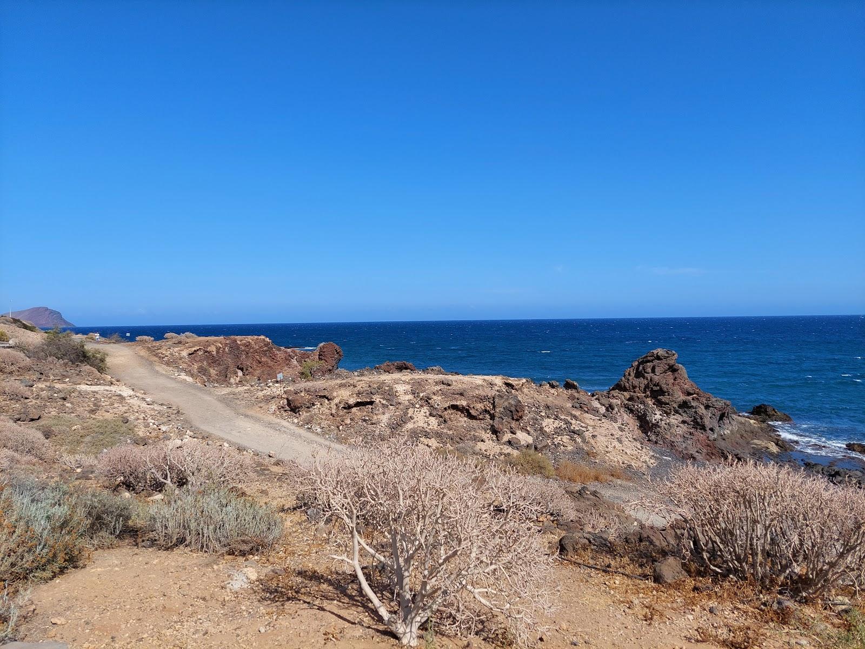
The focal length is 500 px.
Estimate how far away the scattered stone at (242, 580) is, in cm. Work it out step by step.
Edge pixels: (226, 587), (256, 571)
Physical size ~ 38.2 cm
Size in the image = sqrt((256 - 226)**2 + (587 - 571)**2) = 34 px
Depth = focal length * physical size / size in the image = 500 * 38.2 / 34 = 561.8 cm
